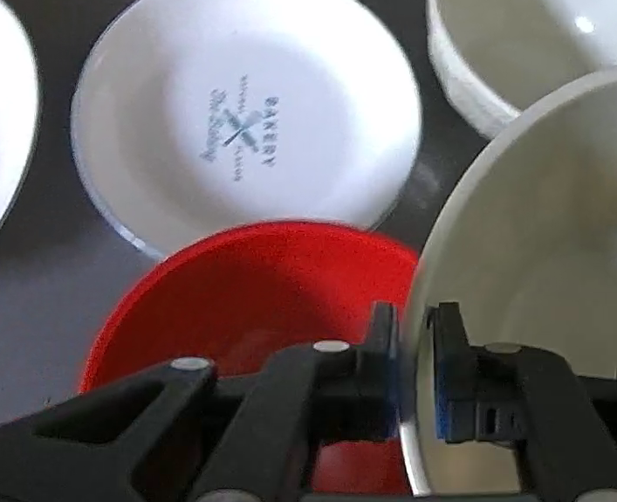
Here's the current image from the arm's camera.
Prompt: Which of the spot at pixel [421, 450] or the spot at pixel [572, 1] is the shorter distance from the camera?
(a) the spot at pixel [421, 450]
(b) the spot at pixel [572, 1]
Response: a

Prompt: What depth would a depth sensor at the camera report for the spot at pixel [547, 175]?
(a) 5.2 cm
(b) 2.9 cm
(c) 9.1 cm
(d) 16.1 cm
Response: d

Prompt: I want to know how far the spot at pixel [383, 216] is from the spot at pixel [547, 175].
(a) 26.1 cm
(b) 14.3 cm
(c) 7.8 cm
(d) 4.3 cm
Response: b

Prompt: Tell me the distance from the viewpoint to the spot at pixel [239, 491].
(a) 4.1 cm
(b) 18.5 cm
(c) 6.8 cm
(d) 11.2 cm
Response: c

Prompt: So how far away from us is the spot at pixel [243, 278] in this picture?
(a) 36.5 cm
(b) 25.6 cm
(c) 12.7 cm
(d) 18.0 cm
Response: b

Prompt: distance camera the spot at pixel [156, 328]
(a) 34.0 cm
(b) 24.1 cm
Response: b

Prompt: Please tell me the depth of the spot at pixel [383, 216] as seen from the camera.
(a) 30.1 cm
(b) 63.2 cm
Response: a

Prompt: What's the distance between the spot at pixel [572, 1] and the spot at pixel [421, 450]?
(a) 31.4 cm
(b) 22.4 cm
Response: a

